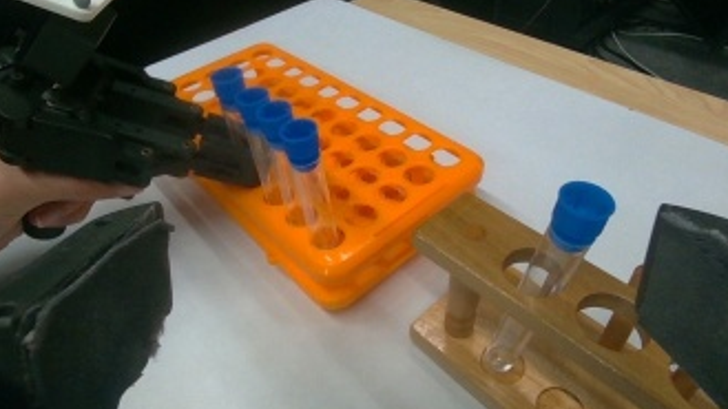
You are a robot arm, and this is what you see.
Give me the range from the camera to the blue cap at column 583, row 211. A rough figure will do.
It's 6 in away.
